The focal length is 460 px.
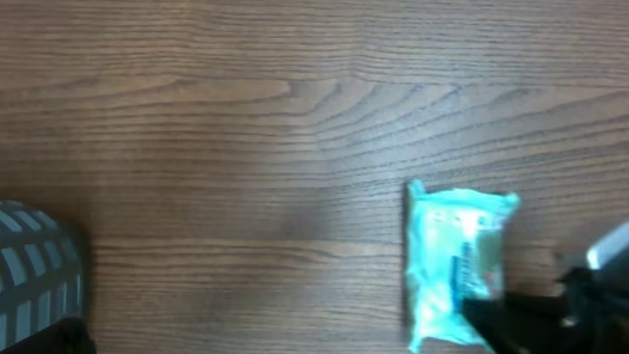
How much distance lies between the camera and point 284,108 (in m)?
0.35

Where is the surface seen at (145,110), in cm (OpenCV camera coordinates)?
(-13.0, -5.1, 35.0)

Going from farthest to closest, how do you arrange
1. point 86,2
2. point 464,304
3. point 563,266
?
point 86,2
point 464,304
point 563,266

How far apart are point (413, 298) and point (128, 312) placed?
219 millimetres

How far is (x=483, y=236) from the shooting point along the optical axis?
332 millimetres

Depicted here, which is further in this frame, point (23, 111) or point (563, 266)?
point (23, 111)

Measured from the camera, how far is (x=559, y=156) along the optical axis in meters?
0.36

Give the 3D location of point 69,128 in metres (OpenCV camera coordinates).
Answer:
(-0.188, -0.037, 0.349)

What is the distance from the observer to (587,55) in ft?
1.17

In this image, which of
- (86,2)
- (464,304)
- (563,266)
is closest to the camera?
(563,266)

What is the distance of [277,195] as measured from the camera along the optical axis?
1.157ft

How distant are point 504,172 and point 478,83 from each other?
72 millimetres

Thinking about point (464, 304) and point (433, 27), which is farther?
point (433, 27)

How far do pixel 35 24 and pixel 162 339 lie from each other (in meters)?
0.26

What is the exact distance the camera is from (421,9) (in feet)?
1.16

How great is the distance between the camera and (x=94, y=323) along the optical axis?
1.150 ft

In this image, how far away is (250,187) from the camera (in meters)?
0.35

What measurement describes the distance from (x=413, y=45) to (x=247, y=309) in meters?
0.24

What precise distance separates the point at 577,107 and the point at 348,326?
9.81 inches

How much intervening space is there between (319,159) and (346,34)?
9.8 cm

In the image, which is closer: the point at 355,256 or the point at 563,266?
the point at 563,266

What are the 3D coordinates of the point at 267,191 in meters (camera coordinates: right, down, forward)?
(-0.036, 0.011, 0.352)

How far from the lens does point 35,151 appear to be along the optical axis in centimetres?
34.9
